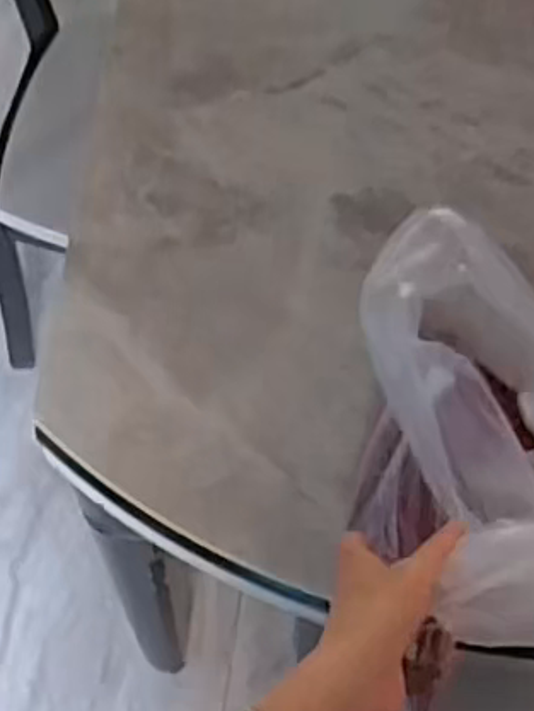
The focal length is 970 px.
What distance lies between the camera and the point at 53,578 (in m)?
1.44

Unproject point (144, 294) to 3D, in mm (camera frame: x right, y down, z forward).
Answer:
(-106, -50, 865)

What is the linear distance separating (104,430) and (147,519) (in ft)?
0.27

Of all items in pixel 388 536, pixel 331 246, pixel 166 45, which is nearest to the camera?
pixel 388 536

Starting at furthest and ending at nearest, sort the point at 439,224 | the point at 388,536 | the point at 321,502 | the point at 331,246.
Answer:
1. the point at 331,246
2. the point at 321,502
3. the point at 388,536
4. the point at 439,224

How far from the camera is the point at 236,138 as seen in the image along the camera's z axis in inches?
37.76

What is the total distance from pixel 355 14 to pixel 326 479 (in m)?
0.52

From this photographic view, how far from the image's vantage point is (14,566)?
4.789 ft

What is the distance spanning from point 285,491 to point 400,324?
24.5 centimetres

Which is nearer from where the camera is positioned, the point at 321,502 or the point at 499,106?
the point at 321,502

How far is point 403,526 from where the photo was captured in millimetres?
660

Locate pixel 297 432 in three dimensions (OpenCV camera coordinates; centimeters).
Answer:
(2.5, 6.3, 78.7)

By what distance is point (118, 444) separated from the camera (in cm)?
78.2

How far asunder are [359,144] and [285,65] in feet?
0.39

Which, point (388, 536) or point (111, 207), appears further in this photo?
point (111, 207)

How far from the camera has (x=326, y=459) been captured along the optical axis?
769mm

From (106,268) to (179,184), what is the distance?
0.11 m

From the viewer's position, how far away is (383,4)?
105.5 cm

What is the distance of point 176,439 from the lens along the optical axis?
790 millimetres

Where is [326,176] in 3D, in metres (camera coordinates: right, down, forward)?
(0.055, -0.159, 0.940)

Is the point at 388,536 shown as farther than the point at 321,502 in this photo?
No

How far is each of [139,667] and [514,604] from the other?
1.04 metres

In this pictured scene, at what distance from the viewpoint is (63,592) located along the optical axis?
56.23 inches
